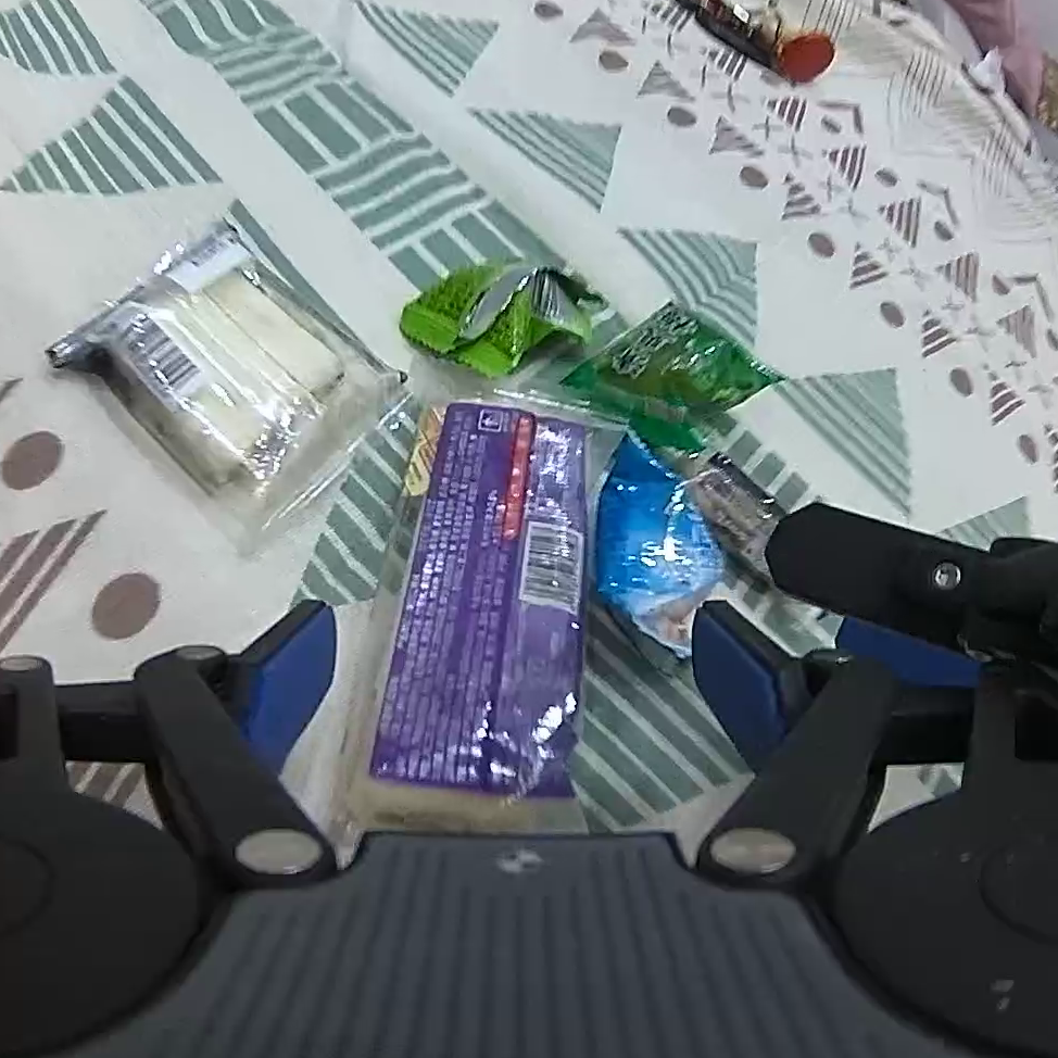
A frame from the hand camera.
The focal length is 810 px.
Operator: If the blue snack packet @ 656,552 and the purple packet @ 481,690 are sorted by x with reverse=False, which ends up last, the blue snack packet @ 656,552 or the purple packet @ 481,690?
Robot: the blue snack packet
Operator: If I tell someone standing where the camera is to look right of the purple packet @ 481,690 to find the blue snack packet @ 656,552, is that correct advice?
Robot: yes
